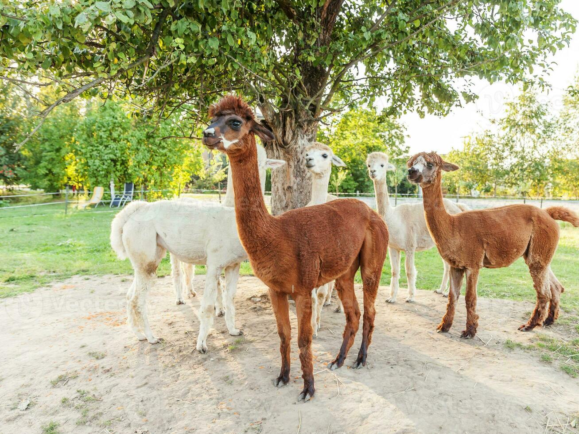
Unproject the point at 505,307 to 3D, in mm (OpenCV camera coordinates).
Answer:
(3357, 1401, 5604)

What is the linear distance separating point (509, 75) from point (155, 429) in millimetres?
6352

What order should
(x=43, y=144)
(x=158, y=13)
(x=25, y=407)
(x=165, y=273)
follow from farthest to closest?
1. (x=43, y=144)
2. (x=165, y=273)
3. (x=158, y=13)
4. (x=25, y=407)

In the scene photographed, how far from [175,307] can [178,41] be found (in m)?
3.97

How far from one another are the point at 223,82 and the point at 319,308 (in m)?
3.81

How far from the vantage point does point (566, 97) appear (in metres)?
25.0

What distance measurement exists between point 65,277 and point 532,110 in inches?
1066

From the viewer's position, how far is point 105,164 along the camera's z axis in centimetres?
1892

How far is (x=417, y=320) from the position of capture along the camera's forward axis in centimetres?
506

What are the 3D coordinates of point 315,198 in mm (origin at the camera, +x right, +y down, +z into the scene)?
(349, -256, 4917)

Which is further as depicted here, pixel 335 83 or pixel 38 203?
pixel 38 203

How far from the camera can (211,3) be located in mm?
3460

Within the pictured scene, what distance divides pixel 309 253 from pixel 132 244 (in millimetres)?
2310

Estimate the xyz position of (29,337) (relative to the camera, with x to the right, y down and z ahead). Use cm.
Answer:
(-330, 153, 459)

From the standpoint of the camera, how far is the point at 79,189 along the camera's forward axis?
26.9 meters

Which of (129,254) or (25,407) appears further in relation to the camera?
(129,254)

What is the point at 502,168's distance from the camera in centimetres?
2571

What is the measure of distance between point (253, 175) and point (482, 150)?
1088 inches

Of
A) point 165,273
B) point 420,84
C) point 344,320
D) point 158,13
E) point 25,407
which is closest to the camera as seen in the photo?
point 25,407

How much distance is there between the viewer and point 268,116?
18.0 feet

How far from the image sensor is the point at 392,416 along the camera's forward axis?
285 cm

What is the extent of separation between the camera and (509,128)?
81.9 feet

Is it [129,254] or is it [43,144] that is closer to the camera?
[129,254]
